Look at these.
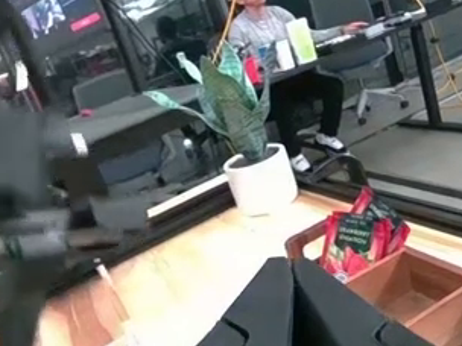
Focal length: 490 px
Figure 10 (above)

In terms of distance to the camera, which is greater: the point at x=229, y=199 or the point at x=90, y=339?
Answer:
The point at x=229, y=199, I'd say.
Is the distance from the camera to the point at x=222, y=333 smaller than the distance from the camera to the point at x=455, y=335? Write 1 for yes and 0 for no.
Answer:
1
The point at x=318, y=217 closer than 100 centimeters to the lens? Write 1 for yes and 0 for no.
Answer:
1
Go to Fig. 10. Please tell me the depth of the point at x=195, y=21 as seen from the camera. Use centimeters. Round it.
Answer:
Roughly 370 centimeters from the viewpoint.
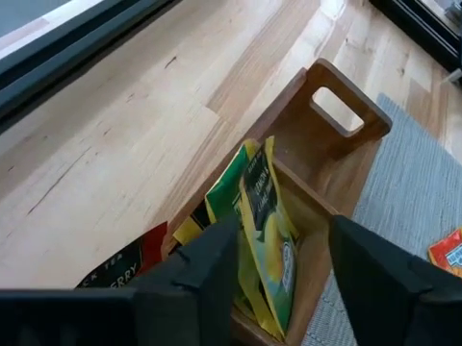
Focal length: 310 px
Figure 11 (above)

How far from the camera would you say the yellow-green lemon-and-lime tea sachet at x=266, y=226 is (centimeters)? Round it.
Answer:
Estimated at 14 centimeters.
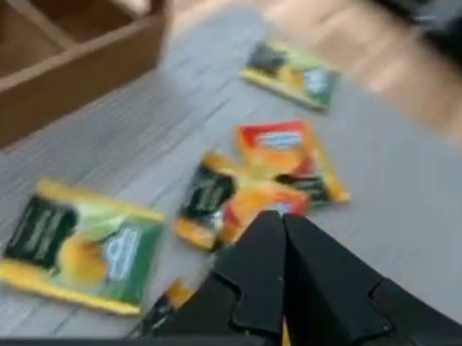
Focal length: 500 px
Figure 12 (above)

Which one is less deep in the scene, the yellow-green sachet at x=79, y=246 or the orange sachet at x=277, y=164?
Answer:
It's the yellow-green sachet.
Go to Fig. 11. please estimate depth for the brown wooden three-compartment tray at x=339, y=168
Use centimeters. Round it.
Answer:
About 22 centimeters from the camera.
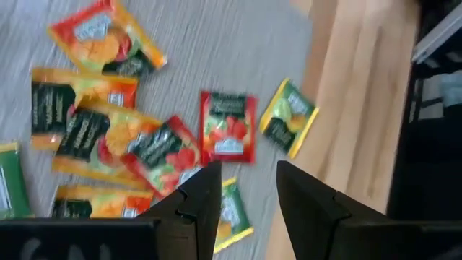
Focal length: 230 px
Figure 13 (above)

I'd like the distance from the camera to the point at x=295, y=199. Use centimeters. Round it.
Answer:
Roughly 8 centimeters from the viewpoint.
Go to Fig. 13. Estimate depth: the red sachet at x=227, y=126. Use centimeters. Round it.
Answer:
Maybe 25 centimeters.
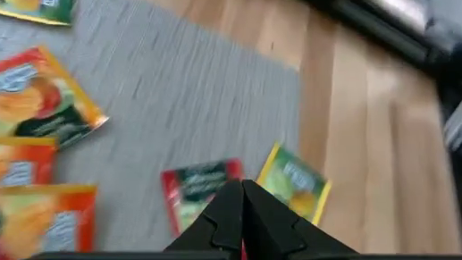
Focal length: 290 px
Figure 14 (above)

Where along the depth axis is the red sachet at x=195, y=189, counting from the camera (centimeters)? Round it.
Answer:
Roughly 21 centimeters.
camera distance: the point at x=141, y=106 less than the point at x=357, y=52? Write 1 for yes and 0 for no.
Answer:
1
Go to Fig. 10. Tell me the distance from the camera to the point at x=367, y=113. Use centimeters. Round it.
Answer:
Its depth is about 400 centimeters.
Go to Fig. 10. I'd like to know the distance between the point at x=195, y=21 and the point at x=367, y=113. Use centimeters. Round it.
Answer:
It comes to 154 centimeters.
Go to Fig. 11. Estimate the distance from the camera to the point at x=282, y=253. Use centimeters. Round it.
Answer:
Roughly 15 centimeters from the viewpoint.
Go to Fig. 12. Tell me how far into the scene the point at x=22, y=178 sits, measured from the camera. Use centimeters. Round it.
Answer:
Roughly 30 centimeters from the viewpoint.
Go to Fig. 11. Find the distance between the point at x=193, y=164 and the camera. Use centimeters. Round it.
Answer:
Maybe 21 centimeters.
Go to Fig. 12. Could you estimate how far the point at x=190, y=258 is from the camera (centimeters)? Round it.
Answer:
I'd estimate 30 centimeters.
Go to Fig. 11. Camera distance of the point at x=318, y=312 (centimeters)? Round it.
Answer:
Close to 20 centimeters.
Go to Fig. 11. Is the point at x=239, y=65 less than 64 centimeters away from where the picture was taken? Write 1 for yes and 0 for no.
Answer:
1
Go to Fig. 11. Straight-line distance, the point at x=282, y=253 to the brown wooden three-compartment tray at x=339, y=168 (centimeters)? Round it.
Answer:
It comes to 10 centimeters.
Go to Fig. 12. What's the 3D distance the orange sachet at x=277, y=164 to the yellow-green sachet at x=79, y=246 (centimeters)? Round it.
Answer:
15 centimeters or so.
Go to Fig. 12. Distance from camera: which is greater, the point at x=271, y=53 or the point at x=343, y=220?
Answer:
The point at x=271, y=53 is deeper.
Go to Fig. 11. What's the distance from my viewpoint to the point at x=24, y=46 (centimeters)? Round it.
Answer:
Depth: 18 centimeters.
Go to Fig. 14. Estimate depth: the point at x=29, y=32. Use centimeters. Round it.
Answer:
The point at x=29, y=32 sits about 22 centimeters away.
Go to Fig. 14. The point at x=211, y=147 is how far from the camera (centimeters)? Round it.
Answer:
Estimated at 24 centimeters.
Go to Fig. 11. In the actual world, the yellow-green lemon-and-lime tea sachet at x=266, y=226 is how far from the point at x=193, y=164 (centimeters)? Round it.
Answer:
The distance is about 8 centimeters.
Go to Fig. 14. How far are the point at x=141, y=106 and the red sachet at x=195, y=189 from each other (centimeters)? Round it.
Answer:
It comes to 8 centimeters.
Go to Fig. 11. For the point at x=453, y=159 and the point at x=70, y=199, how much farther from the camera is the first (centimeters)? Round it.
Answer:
It's 16 centimeters deeper.
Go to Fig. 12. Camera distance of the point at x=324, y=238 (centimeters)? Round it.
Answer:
Its depth is about 9 centimeters.
